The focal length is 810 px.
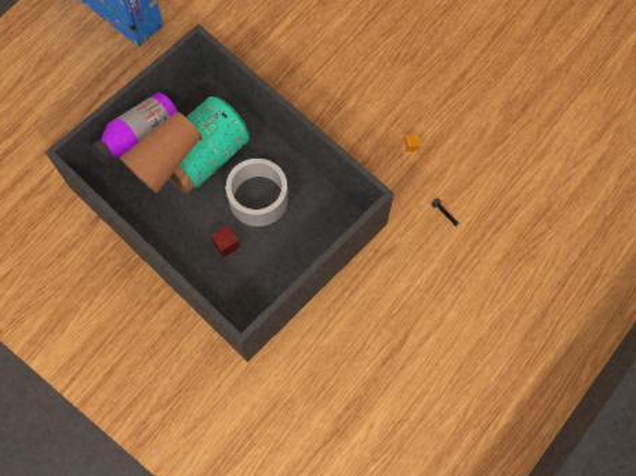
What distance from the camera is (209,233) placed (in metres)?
1.234

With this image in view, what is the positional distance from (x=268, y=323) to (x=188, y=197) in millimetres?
274

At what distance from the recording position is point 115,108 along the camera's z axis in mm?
1194

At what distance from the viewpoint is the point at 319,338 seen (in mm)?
1181

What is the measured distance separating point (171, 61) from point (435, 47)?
0.439m

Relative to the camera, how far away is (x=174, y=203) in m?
1.252

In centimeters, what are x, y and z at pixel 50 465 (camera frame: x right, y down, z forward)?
(-64.4, 54.7, 192.0)

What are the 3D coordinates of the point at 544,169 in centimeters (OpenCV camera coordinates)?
(35.7, -10.9, 128.0)

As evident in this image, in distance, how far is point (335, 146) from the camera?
3.796ft

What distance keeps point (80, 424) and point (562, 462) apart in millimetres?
1328

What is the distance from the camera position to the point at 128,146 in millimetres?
1155

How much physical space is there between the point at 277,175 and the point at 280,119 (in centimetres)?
8.6

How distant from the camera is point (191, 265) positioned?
121.6 cm

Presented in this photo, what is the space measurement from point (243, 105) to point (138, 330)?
15.75 inches

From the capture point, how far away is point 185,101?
4.312ft

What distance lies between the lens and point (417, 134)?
4.189ft

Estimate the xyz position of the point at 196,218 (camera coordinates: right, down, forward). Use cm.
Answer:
(-18.7, -3.0, 124.3)
